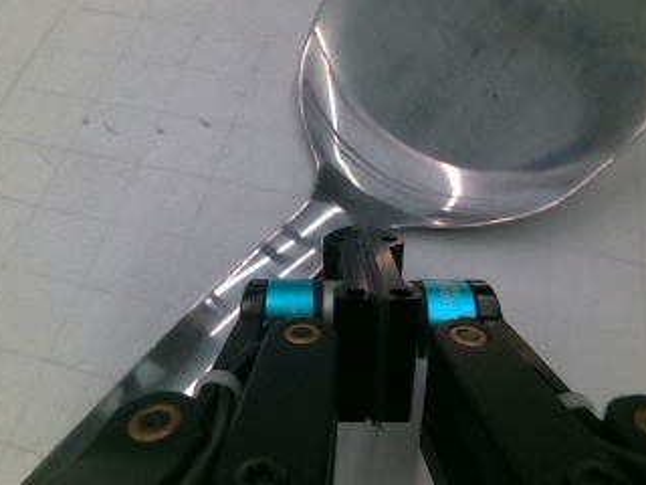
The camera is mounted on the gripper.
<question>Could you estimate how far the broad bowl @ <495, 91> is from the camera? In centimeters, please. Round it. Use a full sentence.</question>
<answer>The camera sees the broad bowl @ <495, 91> at a depth of 13 cm.</answer>
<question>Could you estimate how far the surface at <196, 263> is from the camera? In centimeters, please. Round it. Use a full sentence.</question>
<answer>The camera sees the surface at <196, 263> at a depth of 12 cm.</answer>
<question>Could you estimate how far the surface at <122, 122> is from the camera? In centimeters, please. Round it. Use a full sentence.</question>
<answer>The camera sees the surface at <122, 122> at a depth of 14 cm.</answer>
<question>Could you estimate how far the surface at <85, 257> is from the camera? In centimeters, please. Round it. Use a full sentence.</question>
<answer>The camera sees the surface at <85, 257> at a depth of 12 cm.</answer>
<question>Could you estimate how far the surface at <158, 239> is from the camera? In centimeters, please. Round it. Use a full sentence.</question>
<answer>The camera sees the surface at <158, 239> at a depth of 12 cm.</answer>
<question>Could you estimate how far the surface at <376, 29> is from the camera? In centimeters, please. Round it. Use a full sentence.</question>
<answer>The camera sees the surface at <376, 29> at a depth of 14 cm.</answer>
